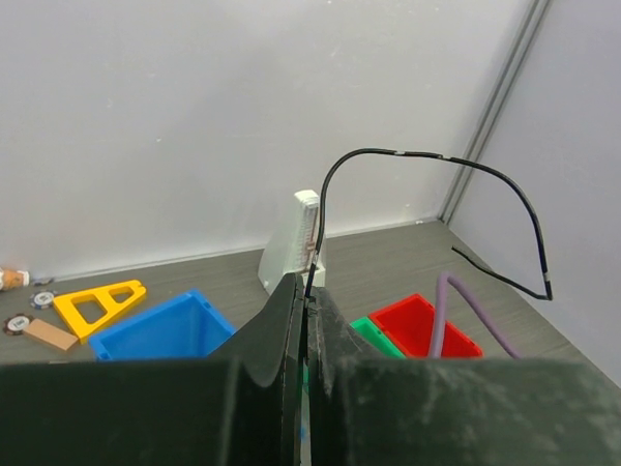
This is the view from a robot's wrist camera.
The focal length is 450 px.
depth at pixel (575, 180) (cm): 85
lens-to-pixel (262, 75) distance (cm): 71
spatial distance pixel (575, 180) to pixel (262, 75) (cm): 62
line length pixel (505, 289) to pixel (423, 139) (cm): 36
